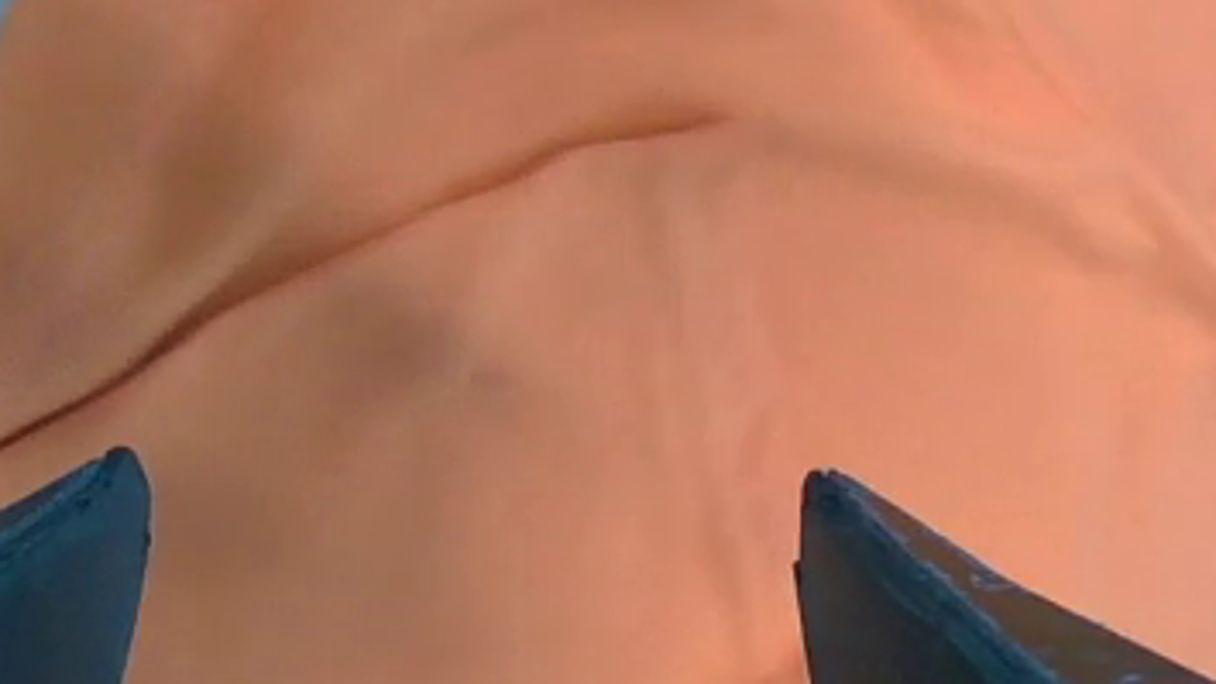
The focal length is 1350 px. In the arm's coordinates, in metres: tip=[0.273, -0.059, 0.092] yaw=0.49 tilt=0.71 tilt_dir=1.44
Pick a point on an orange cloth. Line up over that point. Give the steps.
Orange cloth: at (843, 1)
Where the gripper would land: (260, 294)
Error right in the picture ≈ 0.112 m
Error up in the picture ≈ 0.044 m
Picture right, in the arm's axes = (cos(yaw), sin(yaw)) = (cos(0.49), sin(0.49)) = (0.882, 0.471)
Picture up, in the arm's axes = (-sin(yaw), cos(yaw)) = (-0.471, 0.882)
Move = error right × picture right + error up × picture up = 0.112 × (0.882, 0.471) + 0.044 × (-0.471, 0.882) = (0.078, 0.092) m
New position = tip + move = (0.273, -0.059) + (0.078, 0.092) = (0.351, 0.033) m
Distance to move = √(0.078² + 0.092²) = 0.121 m
Lined up to begin with (within 0.02 m)? 0.121 ≥ 0.02, so no
